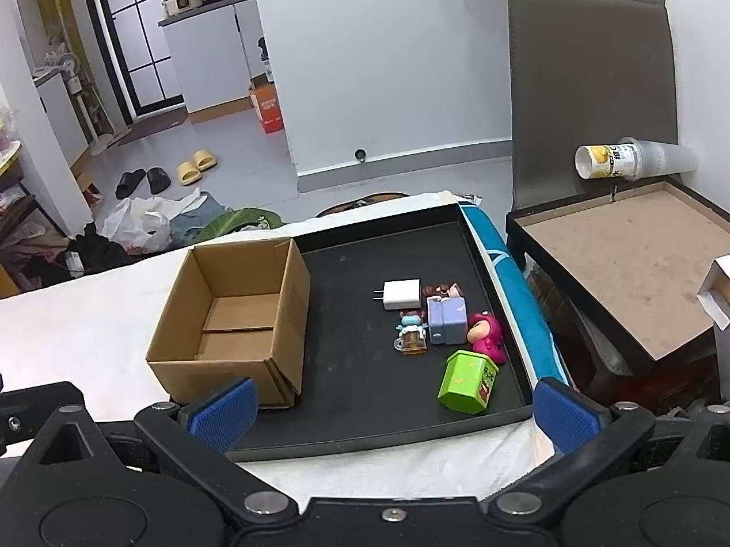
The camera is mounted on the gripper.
Compared with the toppled cup, is the black tray at (371, 431) closer to the camera or farther from it?
Closer
In the photo, does the black tray at (371, 431) lie right or left of the dark open case at (636, 264)?
Left
left or right: which way must the toppled cup shift to be centred horizontally in the frame?
Left
What 3D move in camera directions (left/right, up/down, forward/back) takes the toppled cup at (613, 161) to the position of the lilac block at (448, 322)?
Left 33.7 centimetres, down 26.2 centimetres, back 20.8 centimetres
Left or right: which way does the empty cardboard box at (231, 320) travel to reach the toppled cup in this shot?
Right
The white charger is the destination. Which way should the empty cardboard box at (231, 320) be pushed: left or right?
Right
If the empty cardboard box at (231, 320) stays put, which way does the green box at (468, 382) go to reach it, right or left?
Left
